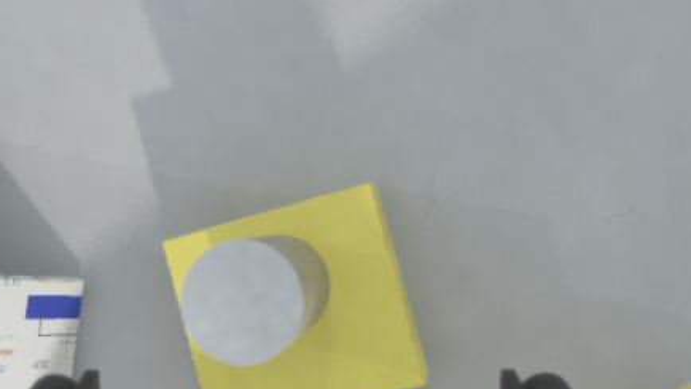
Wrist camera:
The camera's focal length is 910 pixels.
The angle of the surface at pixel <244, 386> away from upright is 90 degrees.
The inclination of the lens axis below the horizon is 84 degrees.
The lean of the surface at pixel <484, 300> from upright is 90 degrees.
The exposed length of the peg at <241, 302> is 2.0 inches.
